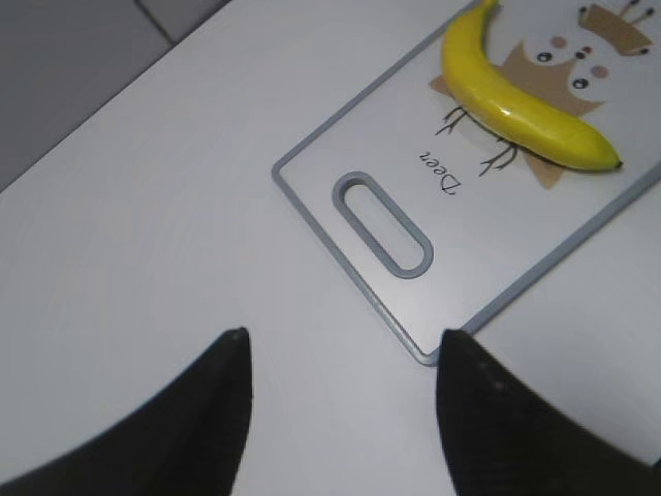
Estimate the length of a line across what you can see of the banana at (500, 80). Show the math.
Real size ≈ 15.8 cm
Edges: (453, 20), (568, 167)
Size in pixels = sqrt((568 - 453)^2 + (167 - 20)^2) = 187 px
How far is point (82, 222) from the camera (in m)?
0.503
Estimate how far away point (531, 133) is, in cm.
38.2
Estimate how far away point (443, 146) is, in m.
0.430
